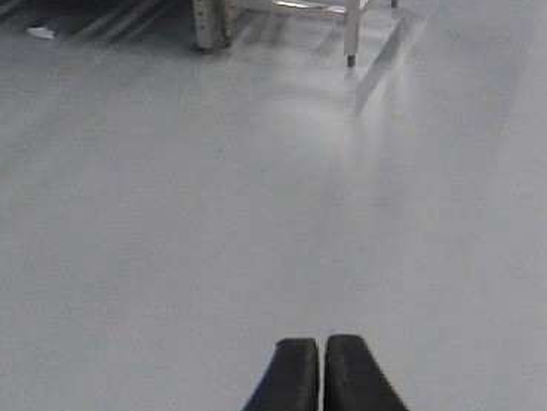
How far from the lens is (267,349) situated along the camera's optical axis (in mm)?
1462

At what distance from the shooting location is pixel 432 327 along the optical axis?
4.905ft

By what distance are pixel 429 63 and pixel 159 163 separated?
1035mm

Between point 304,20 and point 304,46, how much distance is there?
0.25 meters

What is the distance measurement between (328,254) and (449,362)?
0.40 m

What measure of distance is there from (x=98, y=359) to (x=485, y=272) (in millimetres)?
847

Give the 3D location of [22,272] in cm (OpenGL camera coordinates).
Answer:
(-55.9, -15.0, -168.9)

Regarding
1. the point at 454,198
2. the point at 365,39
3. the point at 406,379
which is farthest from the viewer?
the point at 365,39

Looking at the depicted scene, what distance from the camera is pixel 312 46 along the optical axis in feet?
8.62

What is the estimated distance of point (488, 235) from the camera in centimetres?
173.2

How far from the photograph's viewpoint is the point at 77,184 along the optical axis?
1.97m

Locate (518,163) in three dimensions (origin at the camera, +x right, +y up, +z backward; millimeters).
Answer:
(671, 114, -1974)

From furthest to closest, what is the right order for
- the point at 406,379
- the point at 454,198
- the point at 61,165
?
the point at 61,165 → the point at 454,198 → the point at 406,379

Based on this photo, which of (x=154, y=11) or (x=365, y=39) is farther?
(x=154, y=11)

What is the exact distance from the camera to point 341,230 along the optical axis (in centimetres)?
176.2

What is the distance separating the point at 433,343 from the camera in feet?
4.78

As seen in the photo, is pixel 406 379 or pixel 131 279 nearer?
pixel 406 379

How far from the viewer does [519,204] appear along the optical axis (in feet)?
5.99

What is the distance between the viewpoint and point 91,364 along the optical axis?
4.774ft

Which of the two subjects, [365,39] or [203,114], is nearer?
[203,114]

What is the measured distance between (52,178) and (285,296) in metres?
0.78

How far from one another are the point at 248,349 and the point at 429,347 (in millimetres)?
361

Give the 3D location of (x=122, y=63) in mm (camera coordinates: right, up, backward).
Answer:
(-516, 489, -2558)
